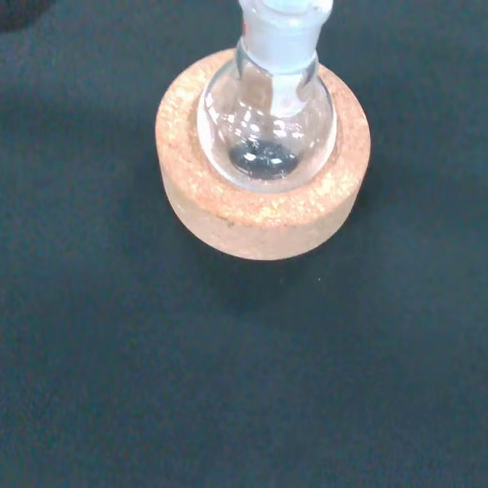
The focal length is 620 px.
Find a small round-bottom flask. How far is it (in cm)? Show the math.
Position in the image: (267, 116)
Endpoints: (201, 96), (329, 96)
Span in the image = 329 - 201 = 128 px
Physical span ~ 4.5 cm
Depth = focal length * physical span / span in the image = 620 * 4.5 / 128 = 21.8 cm
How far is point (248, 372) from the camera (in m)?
0.219
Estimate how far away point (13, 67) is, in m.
0.256
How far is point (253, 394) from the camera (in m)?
0.216
